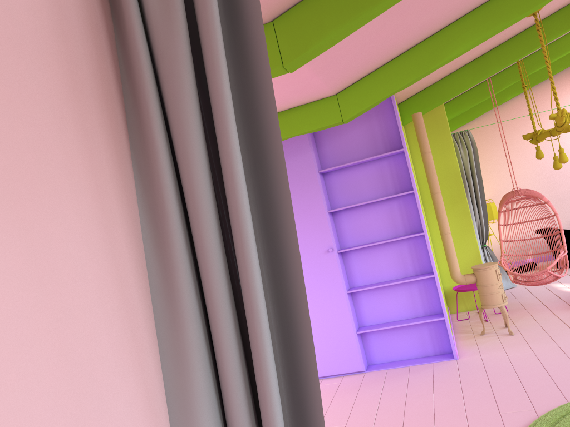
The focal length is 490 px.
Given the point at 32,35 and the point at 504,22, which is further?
the point at 504,22

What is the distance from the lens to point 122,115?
1.14 meters

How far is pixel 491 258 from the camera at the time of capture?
27.5 feet

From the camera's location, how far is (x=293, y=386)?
1.13 meters

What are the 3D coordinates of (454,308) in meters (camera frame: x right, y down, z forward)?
(2.53, 1.34, 7.37)

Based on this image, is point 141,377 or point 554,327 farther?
point 554,327

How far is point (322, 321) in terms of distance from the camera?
5670 mm

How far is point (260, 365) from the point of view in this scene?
101 centimetres

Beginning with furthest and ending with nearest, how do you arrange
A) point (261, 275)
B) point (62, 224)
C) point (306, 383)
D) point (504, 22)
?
point (504, 22) → point (261, 275) → point (306, 383) → point (62, 224)

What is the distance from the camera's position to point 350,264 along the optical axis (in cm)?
581

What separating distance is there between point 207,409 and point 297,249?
15.2 inches

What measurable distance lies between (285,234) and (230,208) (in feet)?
0.45

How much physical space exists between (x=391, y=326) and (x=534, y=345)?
1.47m

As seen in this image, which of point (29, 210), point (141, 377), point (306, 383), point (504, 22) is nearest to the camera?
point (29, 210)

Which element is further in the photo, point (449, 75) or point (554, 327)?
point (449, 75)

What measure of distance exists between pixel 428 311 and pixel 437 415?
167cm

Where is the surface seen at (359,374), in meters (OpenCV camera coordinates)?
(0.84, 1.75, 5.56)

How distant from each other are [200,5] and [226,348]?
0.72m

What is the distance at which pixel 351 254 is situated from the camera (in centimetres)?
580

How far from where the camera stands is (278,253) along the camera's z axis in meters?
1.12

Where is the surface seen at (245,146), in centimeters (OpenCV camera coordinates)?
(-9, -17, 116)

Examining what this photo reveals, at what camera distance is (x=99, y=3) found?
3.81 ft

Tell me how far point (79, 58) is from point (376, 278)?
5032mm
